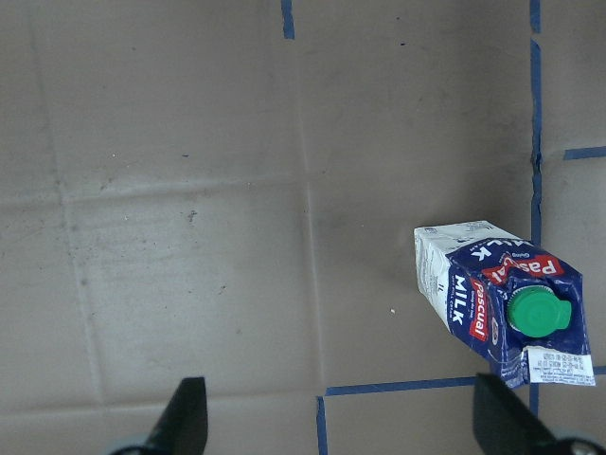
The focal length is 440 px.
- Point <567, 425>: how much farther than point <166, 45>? (Unit: inches) Format: JSON
- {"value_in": 2.7}
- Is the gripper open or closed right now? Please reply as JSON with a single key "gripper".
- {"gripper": "open"}
- How far is point <159, 264> to point <337, 120>? (Unit: inches) Format: JSON
- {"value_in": 9.3}
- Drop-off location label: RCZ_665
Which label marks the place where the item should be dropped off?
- RCZ_665
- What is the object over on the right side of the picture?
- A milk carton
- Ranking point <337, 120> and the milk at <498, 289> by distance from the camera, which comes out farther? Format: JSON
- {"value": "point <337, 120>"}
- Measure the straight-line distance from the milk at <498, 289> to point <567, 425>. (Unit: inches) Format: JSON
- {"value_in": 13.2}
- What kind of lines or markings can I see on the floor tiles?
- Strips of blue tape are stuck along some of the pale seams between the tiles.
